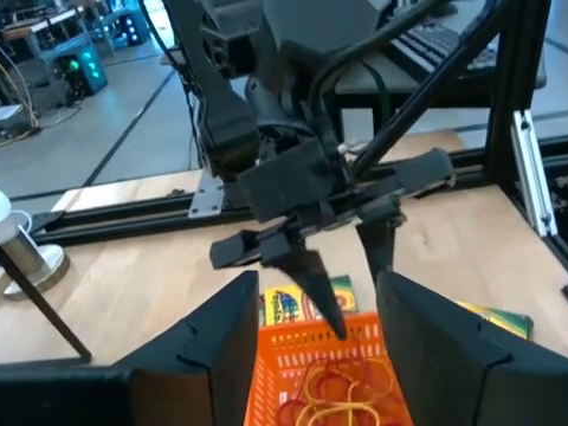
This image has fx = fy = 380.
Query: How far is point 363,201 from me, looking through this camera? (in cm)
Result: Close to 25.0 cm.
Query: How far is point 279,330 from me, looking through this camera? (in cm)
Result: Close to 33.8 cm.
Query: How far is point 521,307 from me, looking through this camera? (in cm)
Result: Close to 37.2 cm.
